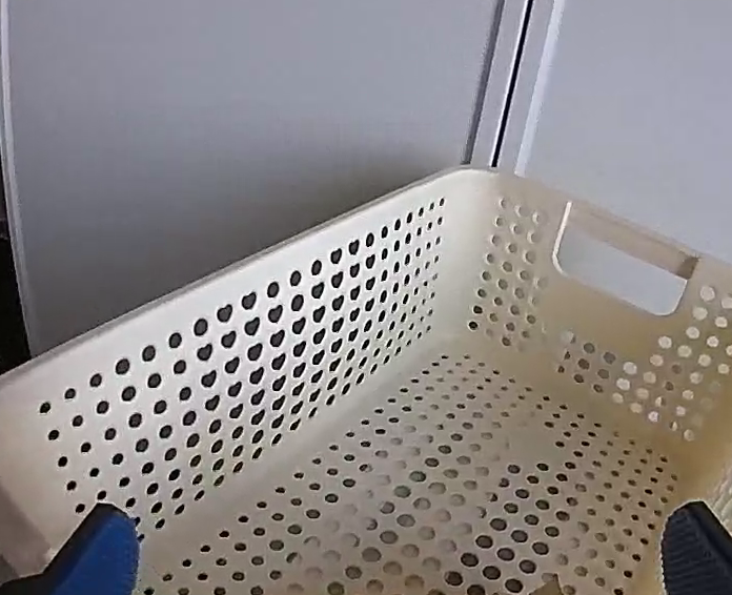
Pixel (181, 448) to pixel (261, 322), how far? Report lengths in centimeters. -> Approximately 5.5 centimeters.
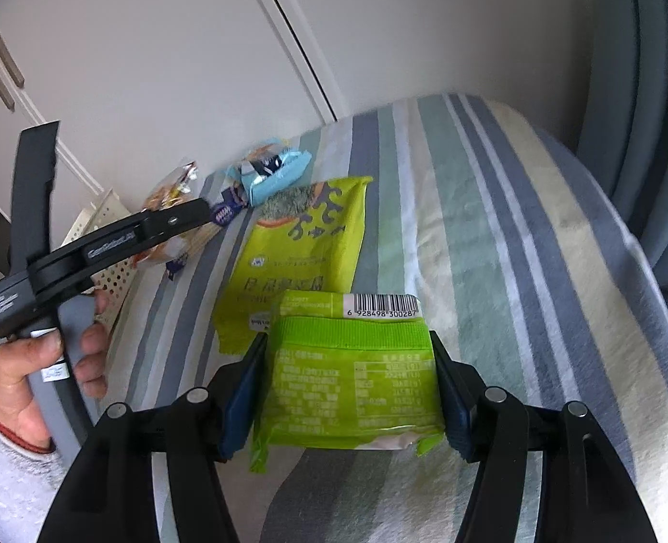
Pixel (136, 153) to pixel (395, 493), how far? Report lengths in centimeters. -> Approximately 50.4 centimeters.
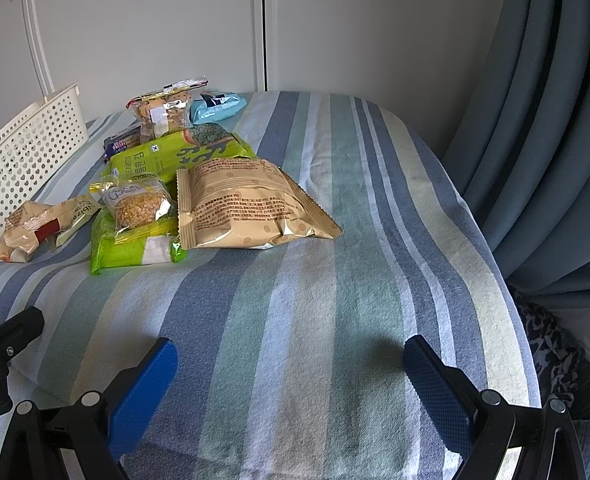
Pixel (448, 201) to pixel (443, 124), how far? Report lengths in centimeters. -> Approximately 29.6 centimeters.
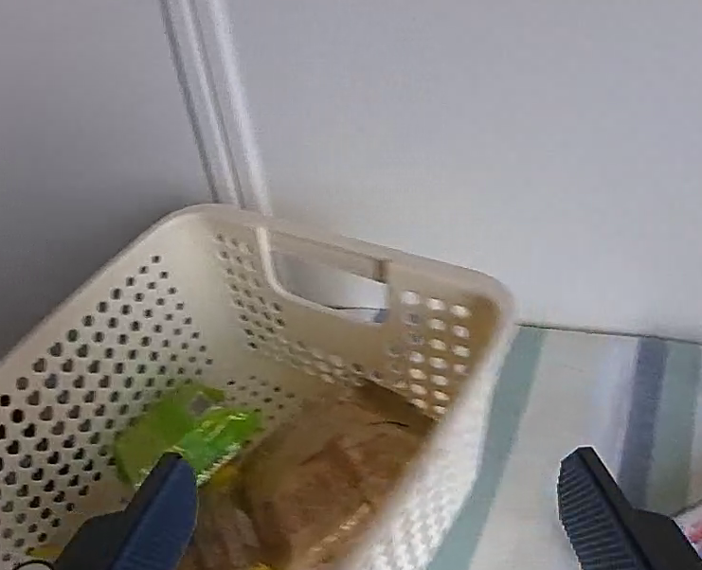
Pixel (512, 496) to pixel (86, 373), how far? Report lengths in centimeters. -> Approximately 21.5 centimeters.
